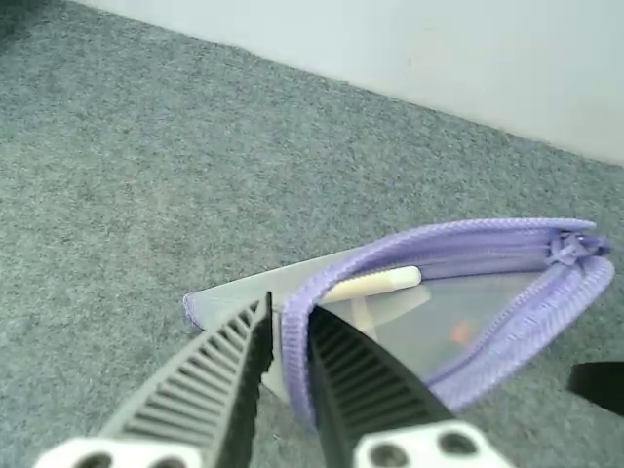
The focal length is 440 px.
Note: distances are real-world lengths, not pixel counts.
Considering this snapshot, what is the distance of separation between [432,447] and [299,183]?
306 mm

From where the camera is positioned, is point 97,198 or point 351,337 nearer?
point 351,337

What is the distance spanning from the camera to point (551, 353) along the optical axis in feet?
1.126

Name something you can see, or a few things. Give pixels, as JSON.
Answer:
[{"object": "pouch", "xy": [458, 322]}]

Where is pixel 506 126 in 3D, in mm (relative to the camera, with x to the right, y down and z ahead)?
(199, -110, 447)

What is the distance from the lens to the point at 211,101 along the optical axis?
15.22 inches

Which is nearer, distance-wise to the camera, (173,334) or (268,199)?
(173,334)

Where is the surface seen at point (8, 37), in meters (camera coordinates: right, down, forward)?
(-0.258, -0.169, 0.373)

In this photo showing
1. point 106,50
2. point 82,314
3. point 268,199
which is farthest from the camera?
point 106,50

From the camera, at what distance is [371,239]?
357 mm

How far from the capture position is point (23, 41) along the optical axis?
375 mm

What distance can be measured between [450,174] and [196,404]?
1.200 ft

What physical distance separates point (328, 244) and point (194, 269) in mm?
103

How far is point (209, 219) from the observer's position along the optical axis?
13.15 inches

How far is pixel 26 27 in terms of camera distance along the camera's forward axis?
382 mm

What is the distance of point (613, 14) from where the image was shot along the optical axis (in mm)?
341

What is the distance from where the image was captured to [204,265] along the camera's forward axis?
0.317 m

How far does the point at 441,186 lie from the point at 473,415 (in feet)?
0.631
